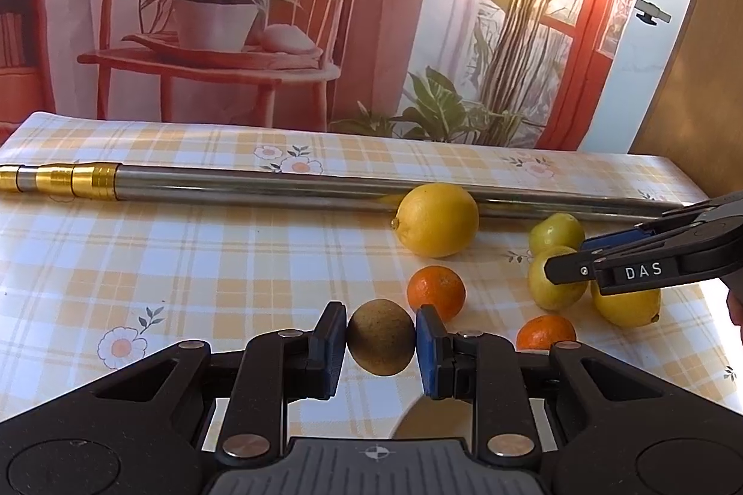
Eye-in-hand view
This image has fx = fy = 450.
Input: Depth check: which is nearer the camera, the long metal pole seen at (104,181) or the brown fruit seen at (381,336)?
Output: From the camera's viewpoint, the closer of the long metal pole seen at (104,181) and the brown fruit seen at (381,336) is the brown fruit.
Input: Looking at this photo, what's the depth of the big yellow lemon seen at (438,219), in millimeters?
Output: The big yellow lemon seen at (438,219) has a depth from the camera of 313 mm.
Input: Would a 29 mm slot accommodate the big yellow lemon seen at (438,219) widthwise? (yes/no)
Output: no
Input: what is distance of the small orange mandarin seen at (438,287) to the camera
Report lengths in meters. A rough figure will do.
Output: The camera is separated from the small orange mandarin seen at (438,287) by 0.28 m.
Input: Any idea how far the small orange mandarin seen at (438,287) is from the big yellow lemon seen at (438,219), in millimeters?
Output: The distance separating the small orange mandarin seen at (438,287) and the big yellow lemon seen at (438,219) is roughly 56 mm.
